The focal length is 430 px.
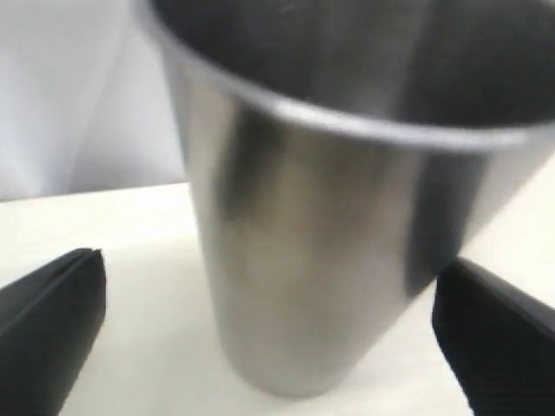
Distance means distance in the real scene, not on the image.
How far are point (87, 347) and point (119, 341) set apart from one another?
8.2 cm

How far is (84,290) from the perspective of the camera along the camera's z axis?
0.319 ft

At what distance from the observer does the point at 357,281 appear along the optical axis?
87 millimetres

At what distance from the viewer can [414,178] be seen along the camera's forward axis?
6.0 cm

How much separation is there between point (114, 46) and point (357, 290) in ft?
0.508

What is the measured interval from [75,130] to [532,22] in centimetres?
19.7

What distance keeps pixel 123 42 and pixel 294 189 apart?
15.2 cm

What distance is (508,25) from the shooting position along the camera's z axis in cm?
9.4

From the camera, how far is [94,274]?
101mm

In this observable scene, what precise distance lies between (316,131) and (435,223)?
0.029 meters

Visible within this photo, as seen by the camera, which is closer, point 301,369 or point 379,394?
point 301,369

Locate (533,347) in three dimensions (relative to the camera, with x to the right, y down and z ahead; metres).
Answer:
(0.044, 0.027, 0.073)

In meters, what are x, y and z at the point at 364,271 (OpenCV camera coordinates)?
(0.017, 0.016, 0.084)

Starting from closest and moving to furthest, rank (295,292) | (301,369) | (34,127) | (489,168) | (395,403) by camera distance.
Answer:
(489,168) < (295,292) < (301,369) < (395,403) < (34,127)

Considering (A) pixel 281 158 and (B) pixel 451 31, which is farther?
(B) pixel 451 31

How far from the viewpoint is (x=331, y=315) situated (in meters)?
0.101

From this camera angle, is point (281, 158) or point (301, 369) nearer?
point (281, 158)

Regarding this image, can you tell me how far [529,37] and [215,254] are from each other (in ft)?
0.274

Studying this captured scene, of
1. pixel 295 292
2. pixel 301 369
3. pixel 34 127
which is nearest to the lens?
pixel 295 292

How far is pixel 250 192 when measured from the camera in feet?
0.240

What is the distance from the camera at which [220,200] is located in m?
0.081

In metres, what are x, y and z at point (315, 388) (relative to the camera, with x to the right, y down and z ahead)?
(0.014, 0.073, 0.156)

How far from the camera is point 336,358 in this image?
129 millimetres
